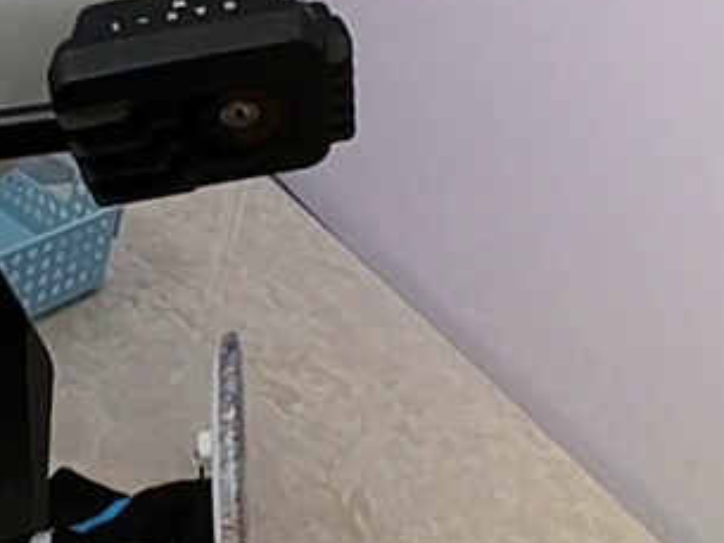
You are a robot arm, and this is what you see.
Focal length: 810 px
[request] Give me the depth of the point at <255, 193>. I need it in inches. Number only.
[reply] 34.4
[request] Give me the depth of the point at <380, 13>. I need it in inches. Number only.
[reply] 30.3
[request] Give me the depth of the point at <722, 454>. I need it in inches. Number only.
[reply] 22.1
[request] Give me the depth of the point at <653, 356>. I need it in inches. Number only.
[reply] 23.6
